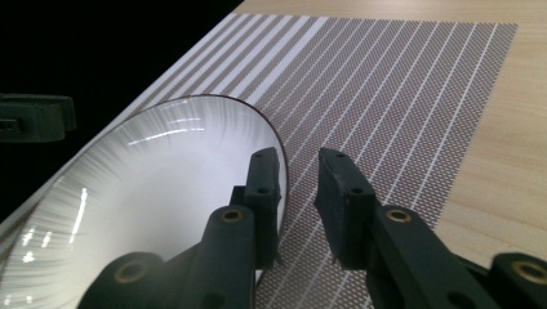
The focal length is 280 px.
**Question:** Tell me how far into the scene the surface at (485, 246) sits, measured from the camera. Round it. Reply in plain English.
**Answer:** 5 inches.

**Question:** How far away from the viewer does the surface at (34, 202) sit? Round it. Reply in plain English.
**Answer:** 10 inches.

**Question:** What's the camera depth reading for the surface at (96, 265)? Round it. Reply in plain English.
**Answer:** Maybe 7 inches.

